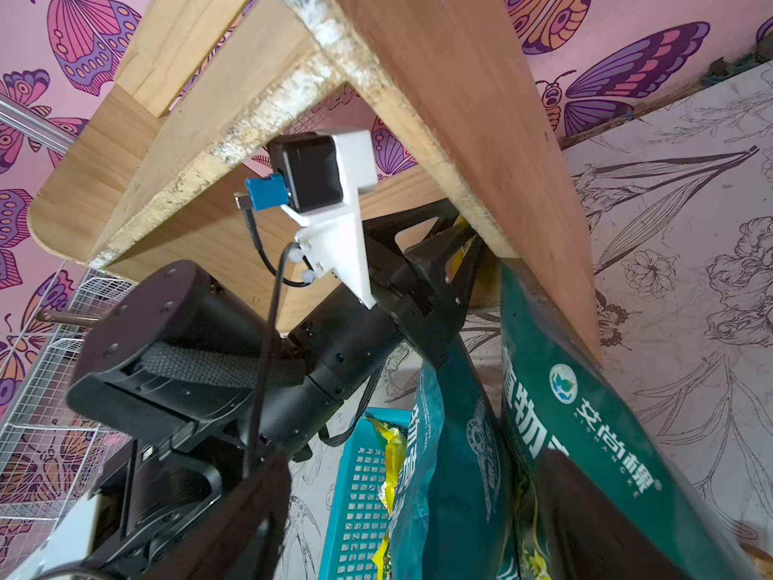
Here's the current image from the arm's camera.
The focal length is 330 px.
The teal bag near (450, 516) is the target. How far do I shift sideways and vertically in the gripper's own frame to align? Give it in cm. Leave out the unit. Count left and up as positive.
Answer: (-1.8, -9.1)
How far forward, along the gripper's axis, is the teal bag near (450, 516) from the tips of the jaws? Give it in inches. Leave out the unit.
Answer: 1.6
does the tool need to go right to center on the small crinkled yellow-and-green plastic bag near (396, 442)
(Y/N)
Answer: N
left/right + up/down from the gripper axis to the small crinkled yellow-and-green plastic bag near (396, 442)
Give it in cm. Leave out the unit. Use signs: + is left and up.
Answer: (2.7, -26.4)
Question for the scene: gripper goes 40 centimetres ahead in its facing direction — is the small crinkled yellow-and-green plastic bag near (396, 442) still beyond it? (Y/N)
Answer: N
